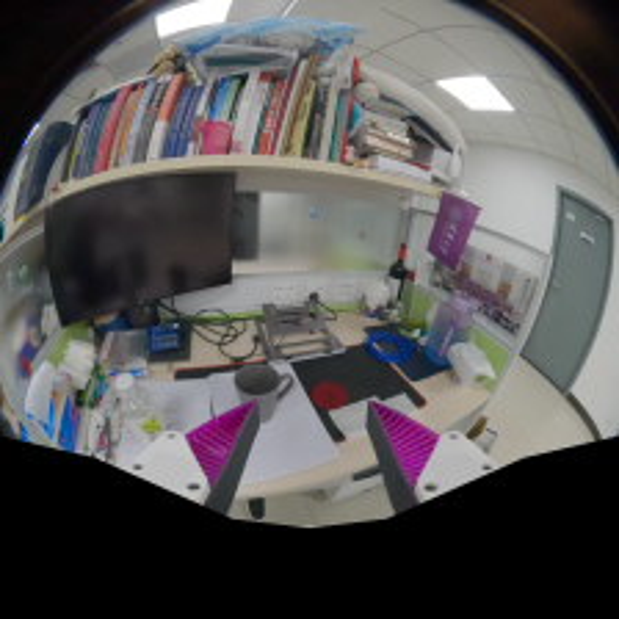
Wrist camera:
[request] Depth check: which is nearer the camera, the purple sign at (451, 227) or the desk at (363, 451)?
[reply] It looks like the desk is nearer.
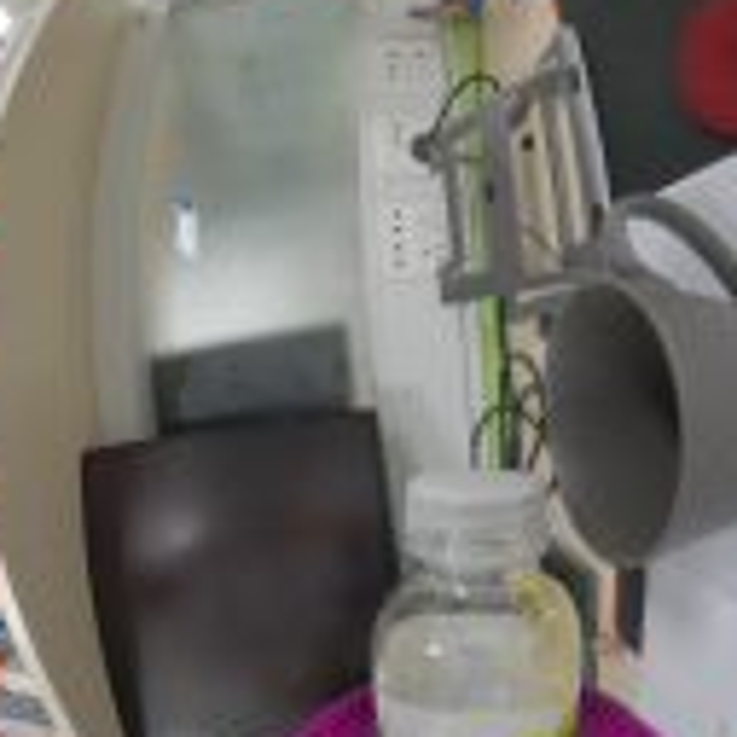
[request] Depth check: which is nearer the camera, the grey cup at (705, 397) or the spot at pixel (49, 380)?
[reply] It looks like the grey cup at (705, 397) is nearer.
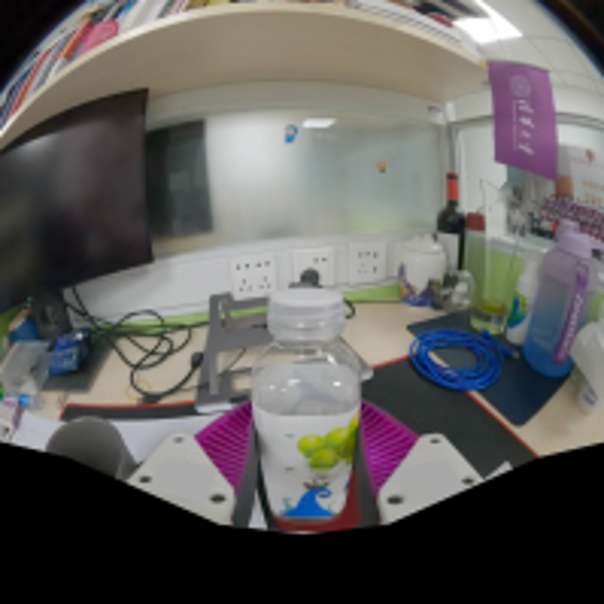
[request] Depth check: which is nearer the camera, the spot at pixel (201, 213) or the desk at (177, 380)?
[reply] It looks like the desk at (177, 380) is nearer.
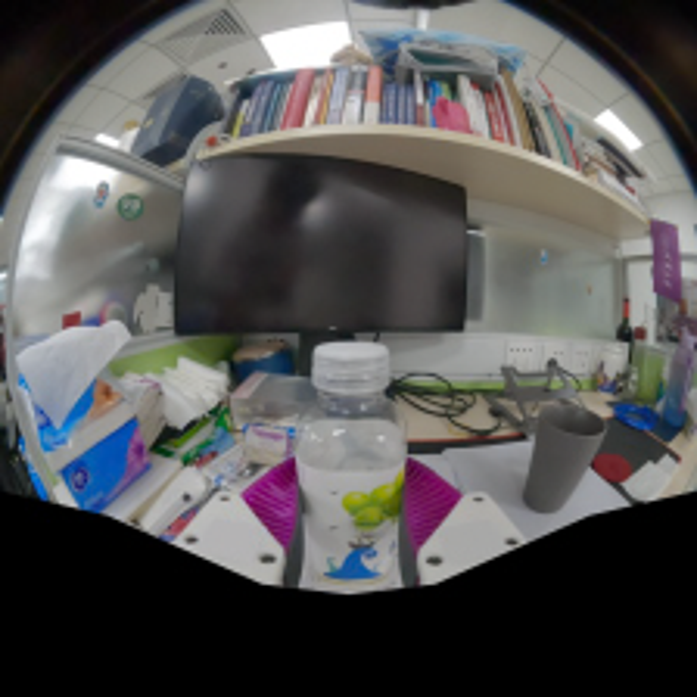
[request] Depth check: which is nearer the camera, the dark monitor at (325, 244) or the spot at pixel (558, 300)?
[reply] It looks like the dark monitor at (325, 244) is nearer.
